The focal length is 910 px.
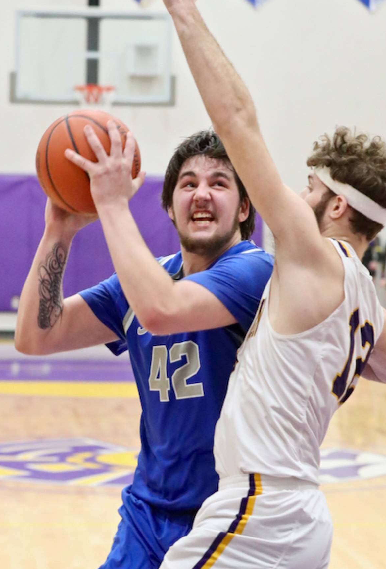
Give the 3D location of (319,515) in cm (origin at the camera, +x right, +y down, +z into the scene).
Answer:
(33, 60, 238)

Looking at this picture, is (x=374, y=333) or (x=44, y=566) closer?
(x=374, y=333)

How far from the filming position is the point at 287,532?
231cm

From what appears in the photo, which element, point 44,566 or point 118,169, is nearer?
point 118,169

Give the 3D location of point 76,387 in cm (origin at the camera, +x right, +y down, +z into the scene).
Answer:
(-139, 122, 1090)

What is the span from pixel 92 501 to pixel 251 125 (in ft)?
14.3

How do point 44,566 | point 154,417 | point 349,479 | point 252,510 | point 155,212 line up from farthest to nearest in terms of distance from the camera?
1. point 155,212
2. point 349,479
3. point 44,566
4. point 154,417
5. point 252,510

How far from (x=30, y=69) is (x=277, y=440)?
1443 cm

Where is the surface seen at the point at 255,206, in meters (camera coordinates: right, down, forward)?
(0.16, -0.20, 2.31)

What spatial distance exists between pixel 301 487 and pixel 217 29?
15559 mm

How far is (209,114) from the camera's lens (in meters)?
2.27

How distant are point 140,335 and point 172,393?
246 mm

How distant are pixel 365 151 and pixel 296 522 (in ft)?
3.35

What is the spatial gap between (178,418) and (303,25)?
15.6 metres

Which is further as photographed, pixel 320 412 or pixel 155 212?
pixel 155 212

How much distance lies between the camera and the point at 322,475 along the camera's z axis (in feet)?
22.6

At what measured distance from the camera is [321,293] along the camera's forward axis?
2.31m

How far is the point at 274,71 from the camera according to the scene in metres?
17.2

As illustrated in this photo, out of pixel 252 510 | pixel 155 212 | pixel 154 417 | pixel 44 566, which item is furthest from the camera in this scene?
pixel 155 212

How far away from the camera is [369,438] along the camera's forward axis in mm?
8235

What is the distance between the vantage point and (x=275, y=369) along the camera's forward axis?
7.63 feet

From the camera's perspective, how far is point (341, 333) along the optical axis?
2.37 metres

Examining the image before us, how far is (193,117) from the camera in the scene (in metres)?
16.9
